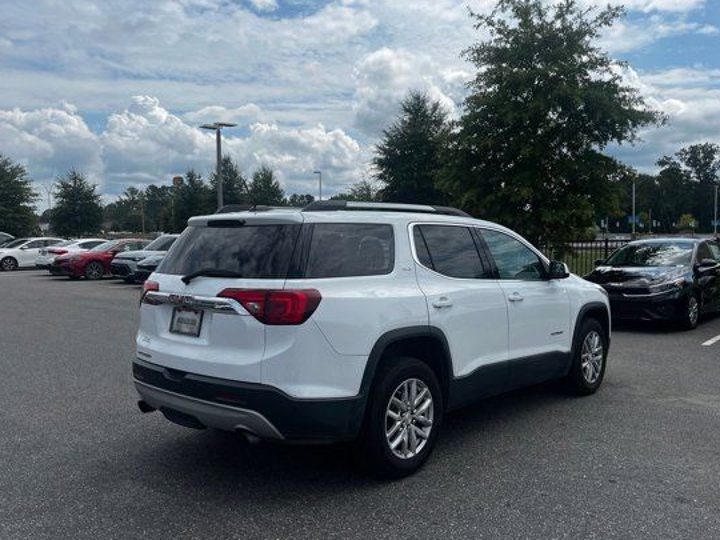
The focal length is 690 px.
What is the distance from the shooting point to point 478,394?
16.9ft

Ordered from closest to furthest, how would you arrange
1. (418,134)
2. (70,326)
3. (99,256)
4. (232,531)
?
(232,531) < (70,326) < (99,256) < (418,134)

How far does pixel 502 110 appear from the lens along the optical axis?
14299mm

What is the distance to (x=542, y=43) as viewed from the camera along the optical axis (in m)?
14.4

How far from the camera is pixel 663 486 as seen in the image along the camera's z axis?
4.25m

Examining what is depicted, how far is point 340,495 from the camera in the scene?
13.8 feet

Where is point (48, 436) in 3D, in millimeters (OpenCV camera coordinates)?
(-2422, 1298, 5431)

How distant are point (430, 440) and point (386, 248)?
1.32 meters

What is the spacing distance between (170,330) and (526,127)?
11.5 m

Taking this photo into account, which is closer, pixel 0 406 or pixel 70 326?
pixel 0 406

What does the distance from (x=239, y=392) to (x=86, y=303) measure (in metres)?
13.1

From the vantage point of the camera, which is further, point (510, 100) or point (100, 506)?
point (510, 100)

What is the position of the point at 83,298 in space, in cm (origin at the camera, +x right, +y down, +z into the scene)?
(-684, 69, 1723)

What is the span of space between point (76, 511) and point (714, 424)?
4785mm

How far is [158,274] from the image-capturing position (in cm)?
482

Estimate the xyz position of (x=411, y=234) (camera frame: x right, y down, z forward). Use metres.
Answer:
(0.36, -0.25, 4.84)

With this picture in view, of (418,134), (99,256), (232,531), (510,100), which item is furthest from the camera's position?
(418,134)

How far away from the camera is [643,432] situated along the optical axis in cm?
538

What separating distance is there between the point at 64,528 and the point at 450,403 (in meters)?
2.54

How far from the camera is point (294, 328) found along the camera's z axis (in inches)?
155

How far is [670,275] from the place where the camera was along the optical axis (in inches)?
425

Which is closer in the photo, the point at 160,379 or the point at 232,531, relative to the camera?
the point at 232,531

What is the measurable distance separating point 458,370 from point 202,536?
2074mm
